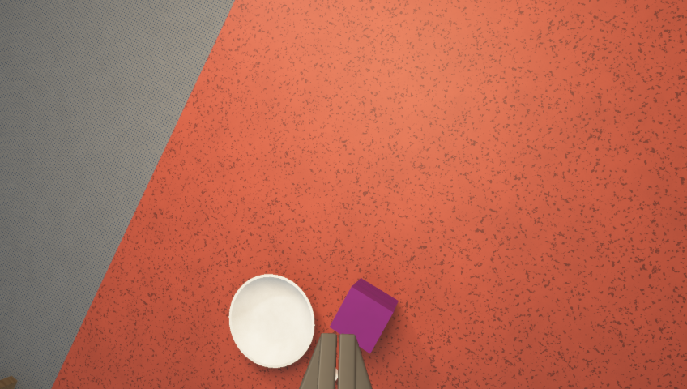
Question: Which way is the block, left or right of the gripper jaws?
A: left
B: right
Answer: B: right

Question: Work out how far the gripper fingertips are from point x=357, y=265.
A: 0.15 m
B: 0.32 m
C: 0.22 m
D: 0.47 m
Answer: B: 0.32 m

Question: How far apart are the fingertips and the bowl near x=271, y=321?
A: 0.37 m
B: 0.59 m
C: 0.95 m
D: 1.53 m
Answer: A: 0.37 m

